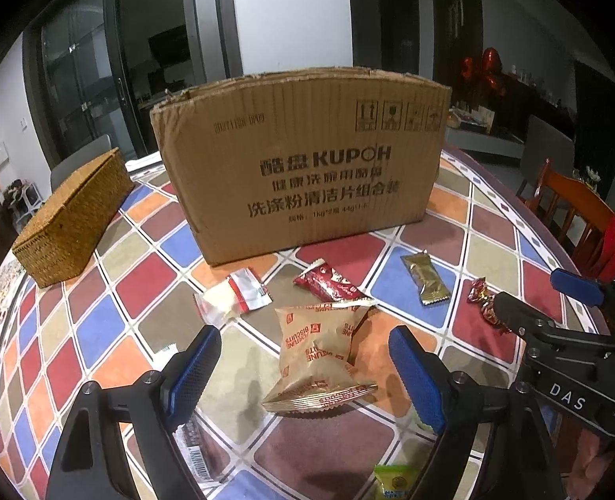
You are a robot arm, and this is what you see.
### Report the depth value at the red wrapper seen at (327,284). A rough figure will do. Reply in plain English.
About 0.18 m from the camera.

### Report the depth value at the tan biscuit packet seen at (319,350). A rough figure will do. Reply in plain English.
About 0.12 m from the camera.

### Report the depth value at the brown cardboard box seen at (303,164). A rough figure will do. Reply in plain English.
About 0.17 m from the camera.

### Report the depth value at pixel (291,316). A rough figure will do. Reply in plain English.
About 0.15 m from the camera.

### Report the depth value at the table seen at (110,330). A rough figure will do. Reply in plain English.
About 0.17 m from the camera.

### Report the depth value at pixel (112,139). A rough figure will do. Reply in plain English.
About 1.14 m from the camera.

